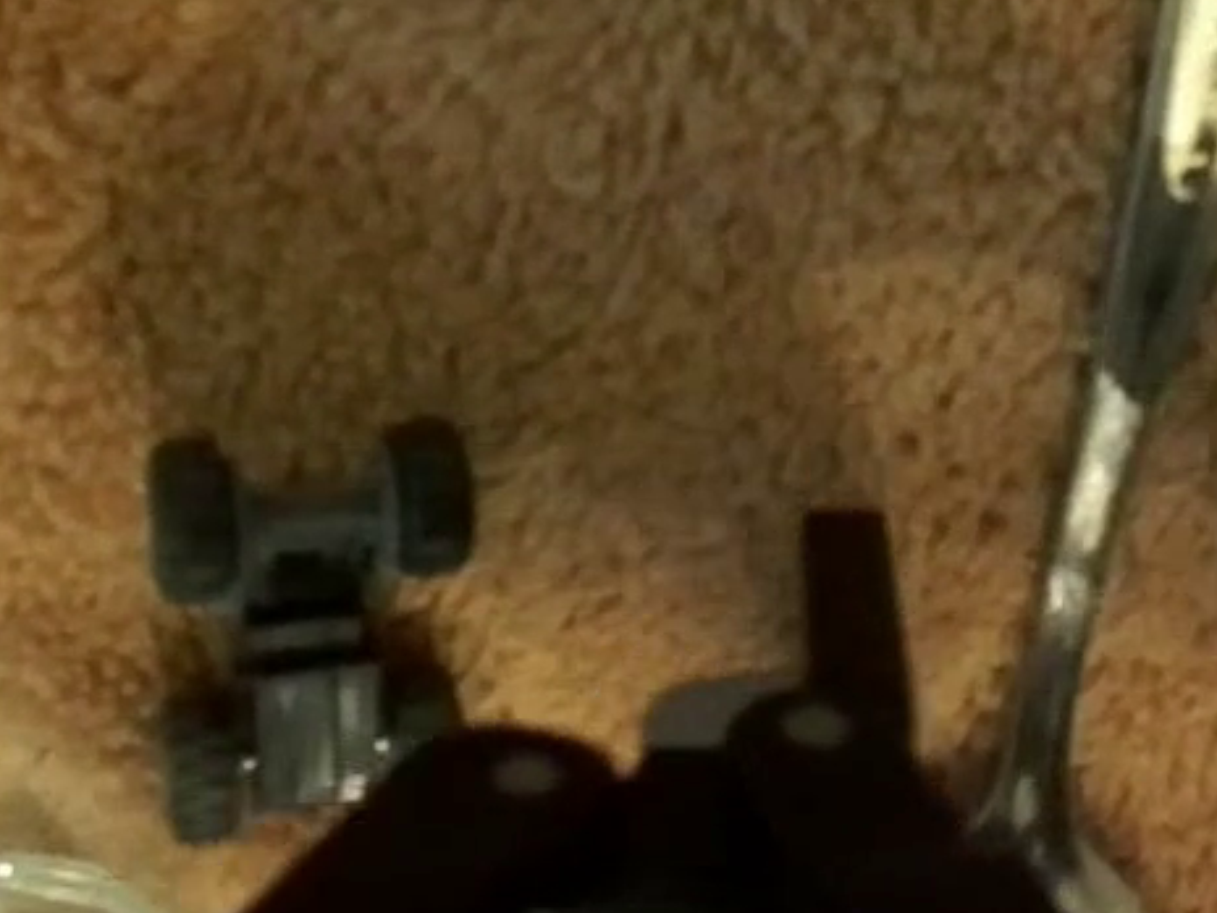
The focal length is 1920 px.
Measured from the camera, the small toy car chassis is 6.5 inches away.
